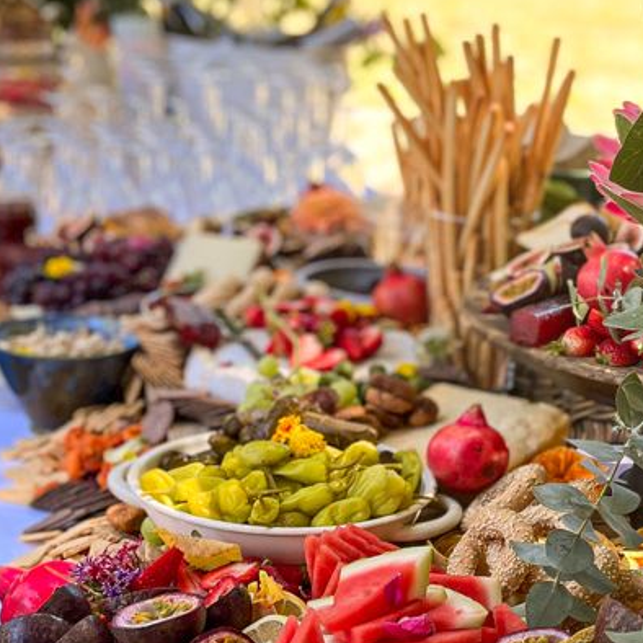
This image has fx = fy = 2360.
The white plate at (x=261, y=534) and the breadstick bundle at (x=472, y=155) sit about 0.72 meters from each other.
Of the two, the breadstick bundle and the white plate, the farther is the breadstick bundle.
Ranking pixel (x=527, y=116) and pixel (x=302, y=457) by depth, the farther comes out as pixel (x=527, y=116).
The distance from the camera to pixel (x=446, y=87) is 2.60 meters.
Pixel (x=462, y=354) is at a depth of 2.56 meters.
